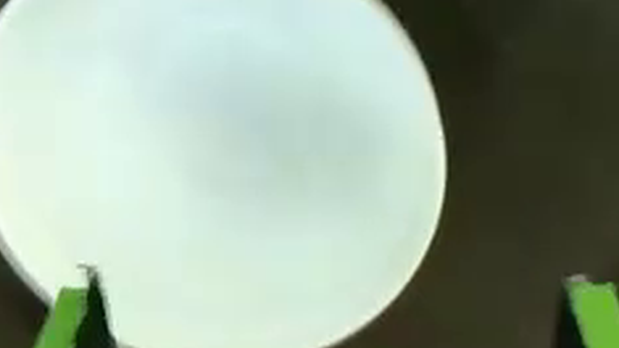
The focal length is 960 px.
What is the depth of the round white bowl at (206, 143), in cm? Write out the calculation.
Real size ≈ 11.5 cm
Edges: (2, 11), (413, 273)
Size in the image = sqrt((413 - 2)^2 + (273 - 11)^2) = 487 px
Distance = focal length * real size / size in the image = 960 * 11.5 / 487 = 22.7 cm
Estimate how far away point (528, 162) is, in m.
0.27
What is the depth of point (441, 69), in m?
0.26
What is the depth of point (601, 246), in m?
0.28
